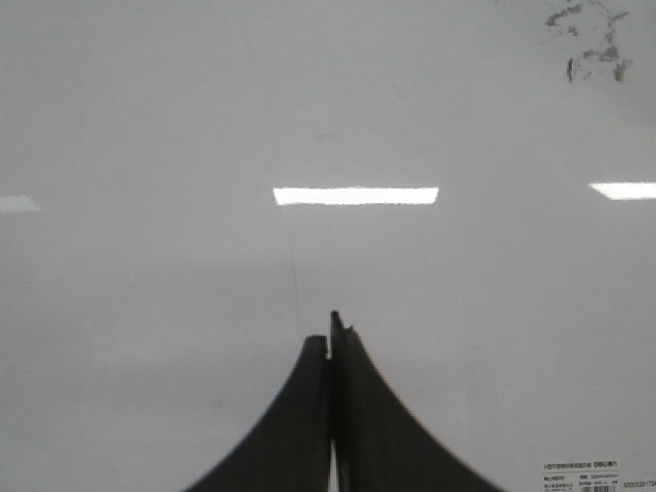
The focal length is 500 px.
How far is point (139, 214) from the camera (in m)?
0.31
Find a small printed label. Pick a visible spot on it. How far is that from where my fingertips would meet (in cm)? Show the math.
Where the fingertips would meet: at (337, 372), depth ~ 11.7 cm
Small printed label: at (568, 476), depth ~ 32.6 cm
Forward = object depth - fingertip depth = 32.6 - 11.7 = 20.9 cm
Right of the fingertips ~ 15.3 cm
Down from the fingertips ~ 12.3 cm
Total distance = sqrt(forward**2 + right**2 + down**2) = sqrt(20.9**2 + 15.3**2 + 12.3**2) = 28.7 cm
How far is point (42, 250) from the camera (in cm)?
31.0
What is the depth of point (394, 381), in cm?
31.4
